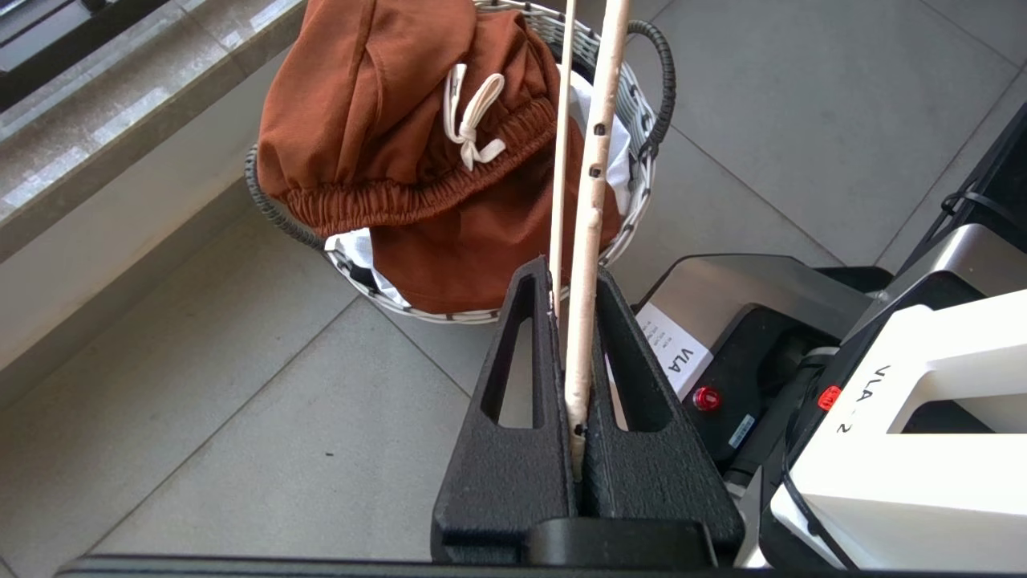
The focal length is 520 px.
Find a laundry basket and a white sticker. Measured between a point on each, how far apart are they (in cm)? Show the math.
Laundry basket: at (647, 123), depth ≈ 56.4 cm
White sticker: at (683, 356), depth ≈ 60.1 cm
Difference in the image plane ≈ 26.1 cm
Depth difference = 60.1 - 56.4 = 3.7 cm
Distance = √(difference in the image plane² + depth difference²) = √(26.1² + 3.7²) = 26.4 cm
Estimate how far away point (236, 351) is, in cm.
82.3
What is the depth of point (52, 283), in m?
0.692
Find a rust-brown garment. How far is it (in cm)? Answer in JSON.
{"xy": [362, 167], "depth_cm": 40.9}
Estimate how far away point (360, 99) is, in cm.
39.2
